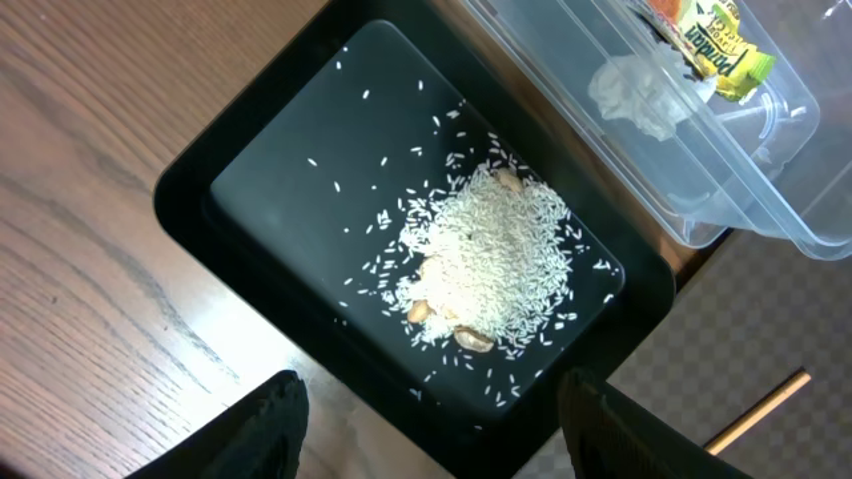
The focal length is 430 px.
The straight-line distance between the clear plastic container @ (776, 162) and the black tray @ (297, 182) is 33.6 cm.
